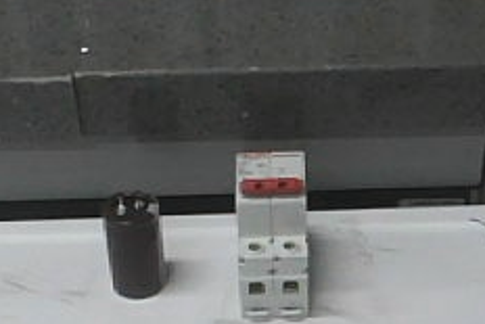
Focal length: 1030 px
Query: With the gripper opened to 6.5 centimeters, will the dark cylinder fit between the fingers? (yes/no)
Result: yes
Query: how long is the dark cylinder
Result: 5.7 centimeters
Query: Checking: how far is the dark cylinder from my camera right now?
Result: 51.9 centimeters
